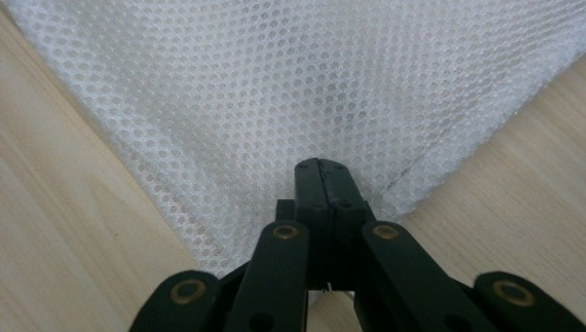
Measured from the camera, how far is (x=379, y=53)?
0.352 feet

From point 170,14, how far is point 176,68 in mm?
21

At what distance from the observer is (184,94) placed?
11.2 cm

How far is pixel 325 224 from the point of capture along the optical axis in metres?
0.07

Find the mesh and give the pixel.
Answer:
(311, 89)

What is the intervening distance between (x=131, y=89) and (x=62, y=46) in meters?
0.03

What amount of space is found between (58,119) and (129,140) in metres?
0.05

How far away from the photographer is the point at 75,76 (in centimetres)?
10.5

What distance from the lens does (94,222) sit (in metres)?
0.12

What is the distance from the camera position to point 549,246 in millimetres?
107

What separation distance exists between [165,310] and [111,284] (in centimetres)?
9.0

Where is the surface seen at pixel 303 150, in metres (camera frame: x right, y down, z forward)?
(0.004, -0.005, 0.106)

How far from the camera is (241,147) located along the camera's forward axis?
0.354 ft

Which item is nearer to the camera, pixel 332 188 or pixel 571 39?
pixel 332 188

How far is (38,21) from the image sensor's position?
106 mm

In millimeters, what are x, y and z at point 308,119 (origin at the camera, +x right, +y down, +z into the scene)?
(6, -16, 107)

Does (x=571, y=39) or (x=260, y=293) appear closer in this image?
(x=260, y=293)

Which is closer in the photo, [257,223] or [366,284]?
[366,284]
